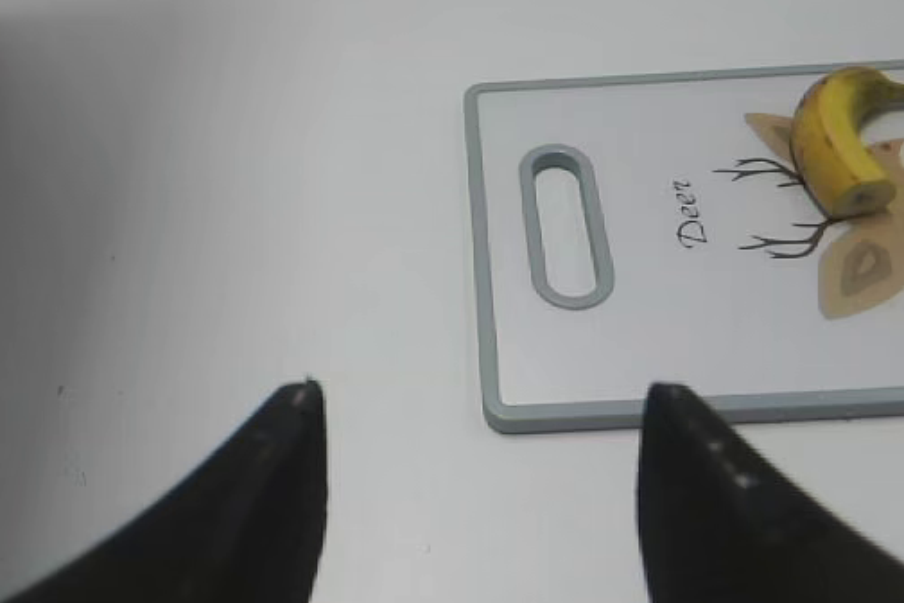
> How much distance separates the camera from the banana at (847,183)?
Depth: 42.9 centimeters.
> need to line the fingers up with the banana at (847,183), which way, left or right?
Pretty sure it's right.
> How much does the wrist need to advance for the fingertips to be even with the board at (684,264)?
29.8 centimeters along the approach axis.
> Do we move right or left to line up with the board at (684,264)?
The board at (684,264)? right.
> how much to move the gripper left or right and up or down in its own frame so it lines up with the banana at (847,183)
Move 18.2 centimeters right and 6.4 centimeters down.
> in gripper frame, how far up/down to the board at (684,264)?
Go 10.2 centimeters down.
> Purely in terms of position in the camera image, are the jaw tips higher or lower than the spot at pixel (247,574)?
In the camera image, the jaw tips appear higher than the spot at pixel (247,574).
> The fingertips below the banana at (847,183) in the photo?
Yes.
